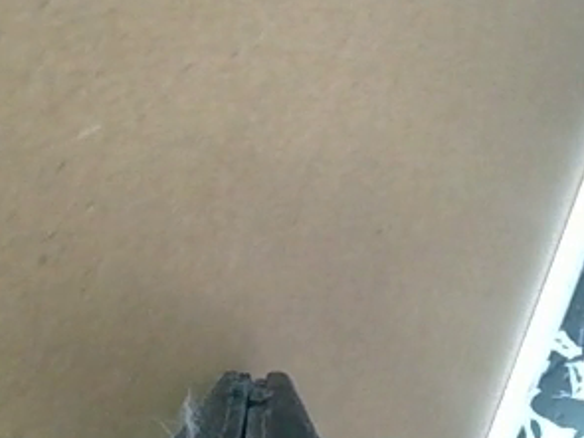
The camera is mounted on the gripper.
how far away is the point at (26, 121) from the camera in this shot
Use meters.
0.097

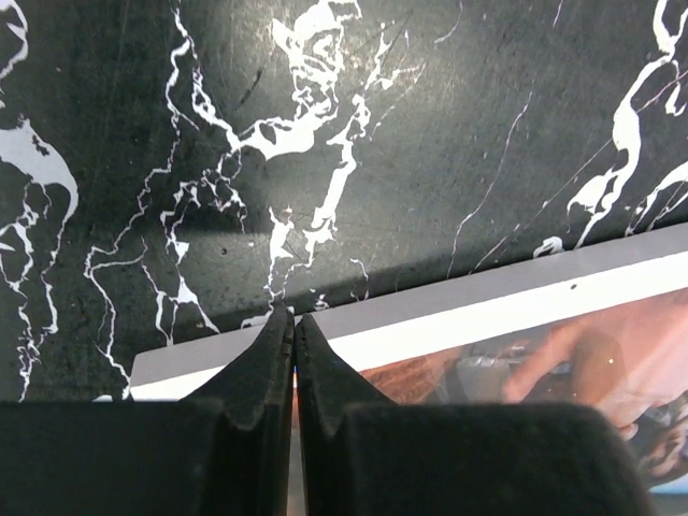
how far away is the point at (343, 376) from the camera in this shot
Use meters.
0.091

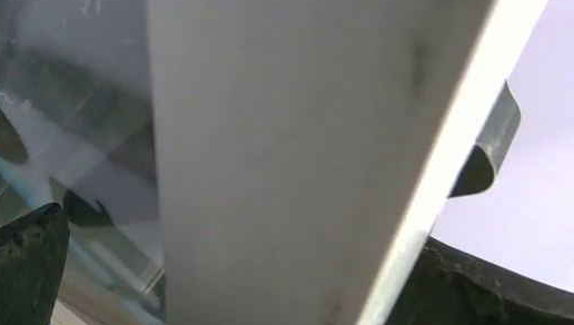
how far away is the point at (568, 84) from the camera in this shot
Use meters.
0.599

